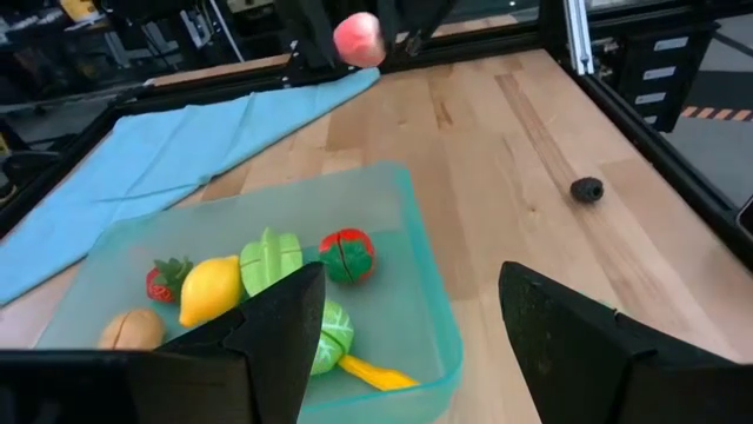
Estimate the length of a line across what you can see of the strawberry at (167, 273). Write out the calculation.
Physical size ≈ 3.5 cm
Opposite edges: (156, 299), (175, 258)
Apparent size = √((175 - 156)² + (299 - 258)²) = 45 px
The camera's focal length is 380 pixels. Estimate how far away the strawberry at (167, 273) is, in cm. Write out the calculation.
Distance = focal length · physical size / apparent size = 380 · 3.5 / 45 = 29.6 cm
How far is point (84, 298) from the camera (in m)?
0.267
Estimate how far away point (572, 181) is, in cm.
35.8
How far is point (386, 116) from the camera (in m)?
0.510
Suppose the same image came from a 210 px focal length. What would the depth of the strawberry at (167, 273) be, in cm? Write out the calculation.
Distance = focal length · physical size / apparent size = 210 · 3.5 / 45 = 16.3 cm
